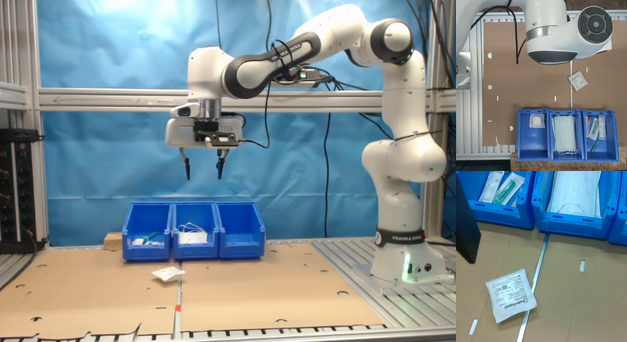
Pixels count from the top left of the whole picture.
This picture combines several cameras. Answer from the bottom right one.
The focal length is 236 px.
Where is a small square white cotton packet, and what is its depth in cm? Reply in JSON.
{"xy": [511, 295], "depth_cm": 40.9}
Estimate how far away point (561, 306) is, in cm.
42.7
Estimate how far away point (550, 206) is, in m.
0.521
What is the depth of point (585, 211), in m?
0.513
